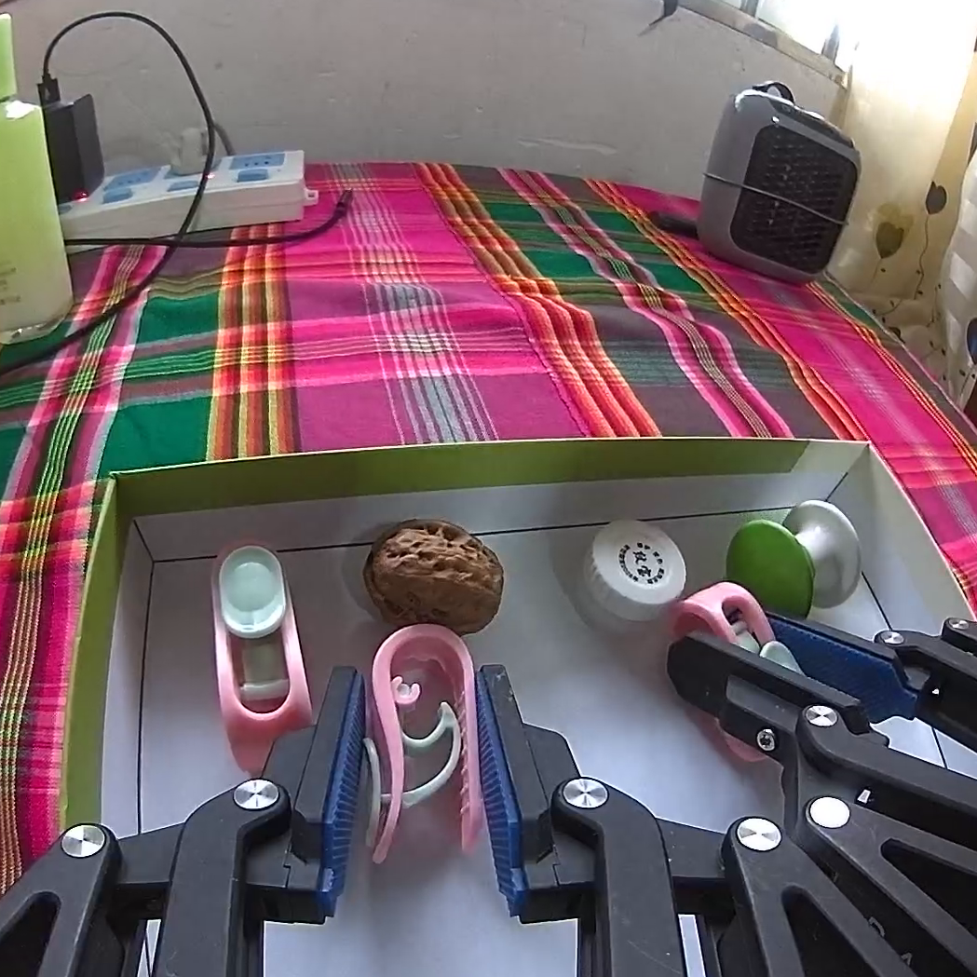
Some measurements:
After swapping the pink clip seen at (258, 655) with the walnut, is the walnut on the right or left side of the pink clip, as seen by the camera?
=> left
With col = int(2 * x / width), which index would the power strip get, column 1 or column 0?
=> column 0
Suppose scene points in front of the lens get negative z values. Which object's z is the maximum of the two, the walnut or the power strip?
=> the walnut
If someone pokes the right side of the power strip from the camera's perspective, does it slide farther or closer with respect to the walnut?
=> farther
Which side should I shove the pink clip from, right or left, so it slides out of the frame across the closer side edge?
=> right
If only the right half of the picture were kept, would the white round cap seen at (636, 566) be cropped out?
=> no
